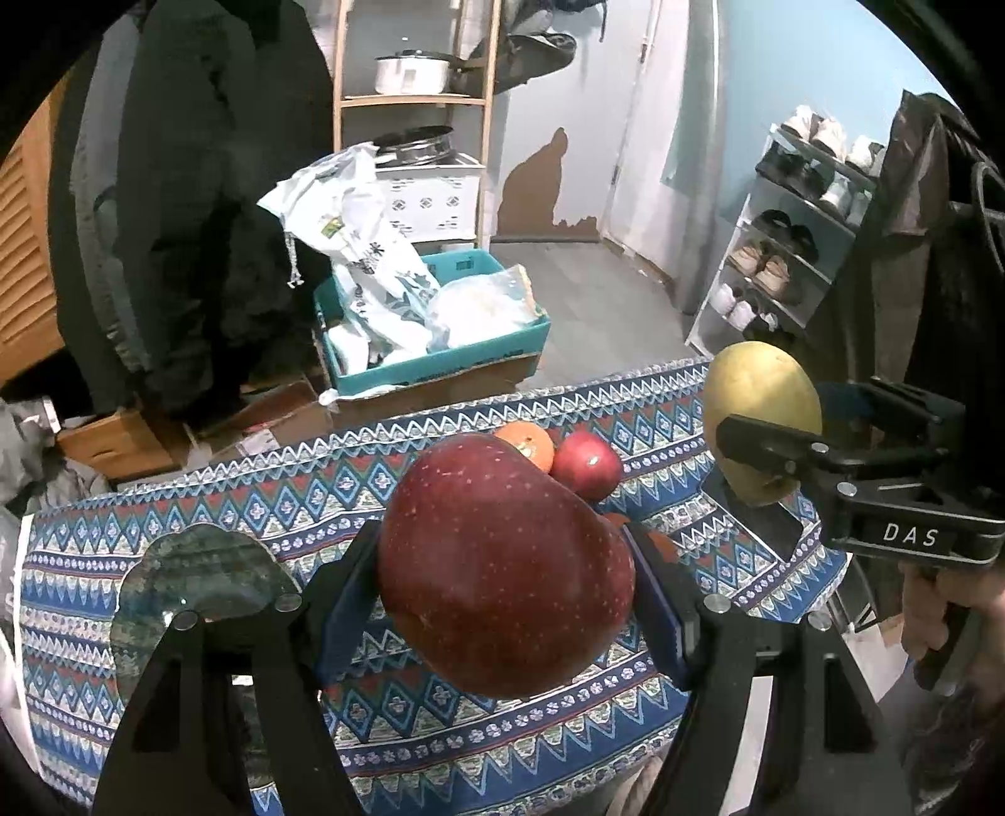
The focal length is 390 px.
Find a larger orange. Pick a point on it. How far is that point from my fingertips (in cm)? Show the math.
Where the fingertips would meet: at (499, 524), depth ≈ 13.1 cm
Larger orange: at (528, 437), depth ≈ 36.9 cm
Forward = object depth − fingertip depth = 36.9 − 13.1 = 23.8 cm
Right of the fingertips ≈ 2.7 cm
Down from the fingertips ≈ -2.1 cm
Straight-line distance = √(forward² + right² + down²) = √(23.8² + 2.7² + (-2.1)²) = 24.0 cm
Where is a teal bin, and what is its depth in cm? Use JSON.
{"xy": [448, 267], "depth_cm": 71.7}
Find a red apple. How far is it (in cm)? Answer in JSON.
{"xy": [500, 576], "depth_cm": 7.0}
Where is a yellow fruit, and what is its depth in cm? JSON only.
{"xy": [755, 381], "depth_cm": 13.8}
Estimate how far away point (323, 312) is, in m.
0.585
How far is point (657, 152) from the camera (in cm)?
131.3
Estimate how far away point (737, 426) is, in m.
0.132
